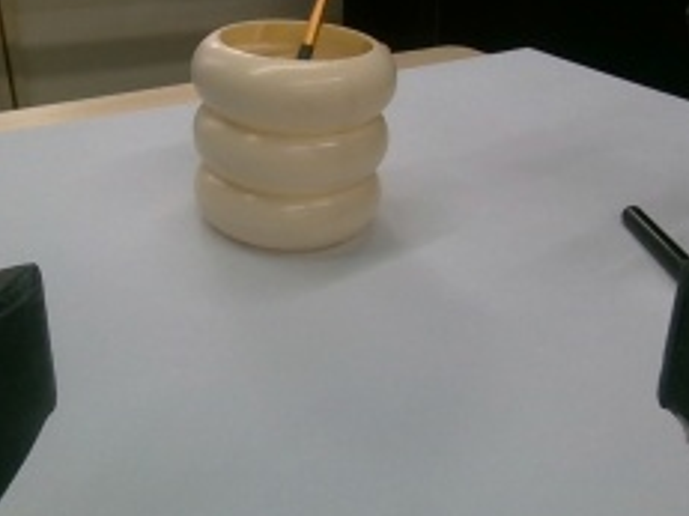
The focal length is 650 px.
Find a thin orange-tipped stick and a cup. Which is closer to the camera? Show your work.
Thin orange-tipped stick: pixel (317, 13), depth ≈ 34.7 cm
Cup: pixel (290, 117), depth ≈ 29.4 cm
Compare the depths: 29.4 < 34.7
Answer: cup
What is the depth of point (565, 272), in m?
0.335
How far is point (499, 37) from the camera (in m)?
1.417
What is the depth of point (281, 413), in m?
0.242
